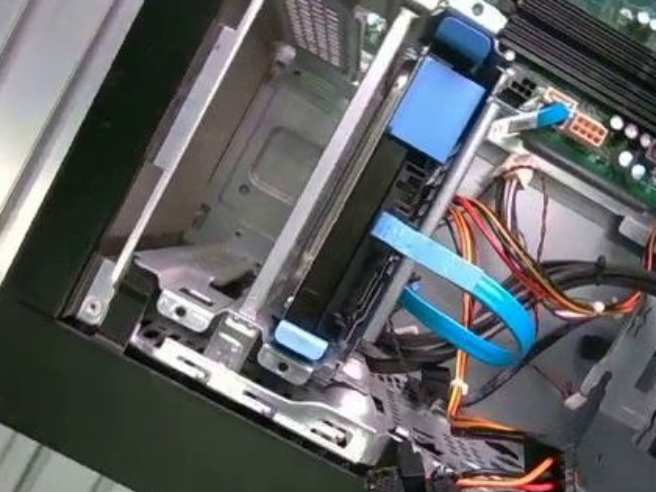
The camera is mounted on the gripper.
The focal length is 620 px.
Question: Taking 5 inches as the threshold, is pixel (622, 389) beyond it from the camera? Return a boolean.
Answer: true

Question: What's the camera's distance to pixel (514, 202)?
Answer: 31.6 centimeters

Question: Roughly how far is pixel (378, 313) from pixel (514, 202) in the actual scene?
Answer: 14.5 centimeters

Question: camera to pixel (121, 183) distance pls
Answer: 17.8 centimeters

